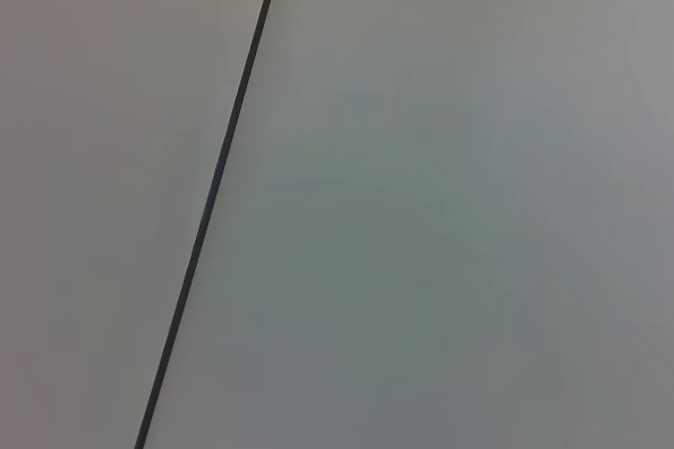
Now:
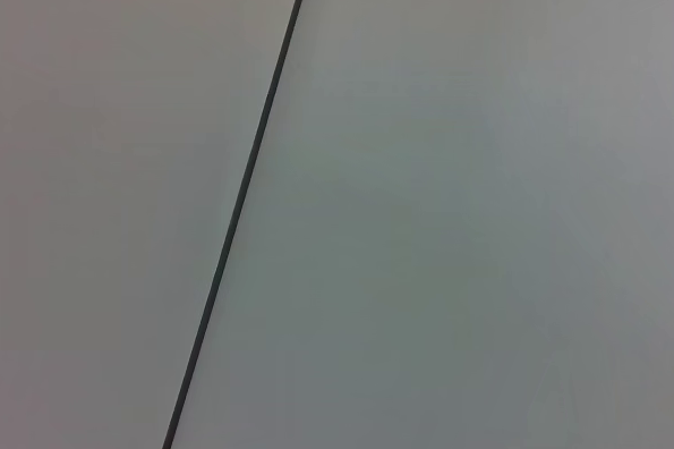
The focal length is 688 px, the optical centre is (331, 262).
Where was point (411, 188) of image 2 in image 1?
[392, 180]
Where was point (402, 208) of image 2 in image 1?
[383, 200]
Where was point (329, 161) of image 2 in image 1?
[304, 151]
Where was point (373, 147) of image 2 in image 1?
[351, 137]
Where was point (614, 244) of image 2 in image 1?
[605, 237]
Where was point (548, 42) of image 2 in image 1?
[535, 25]
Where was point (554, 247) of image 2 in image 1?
[542, 241]
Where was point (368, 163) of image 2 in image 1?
[347, 153]
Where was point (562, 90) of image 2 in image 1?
[549, 75]
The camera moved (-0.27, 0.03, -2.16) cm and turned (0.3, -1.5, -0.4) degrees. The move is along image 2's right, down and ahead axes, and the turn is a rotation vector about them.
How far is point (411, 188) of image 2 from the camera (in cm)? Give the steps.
Same point in image 1: (392, 180)
Lens distortion: small
With the camera's turn undone = (392, 180) rotated by (-0.3, 1.5, 0.4) degrees = (411, 184)
Disparity in y = 184 - 188 = -4 px, too small to triangulate
Depth ≈ 37.1 cm
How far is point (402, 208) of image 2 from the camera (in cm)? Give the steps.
Same point in image 1: (383, 200)
Lens distortion: small
With the camera's turn undone = (383, 200) rotated by (-0.3, 1.5, 0.4) degrees = (402, 204)
Disparity in y = 204 - 208 = -4 px, too small to triangulate
Depth ≈ 36.9 cm
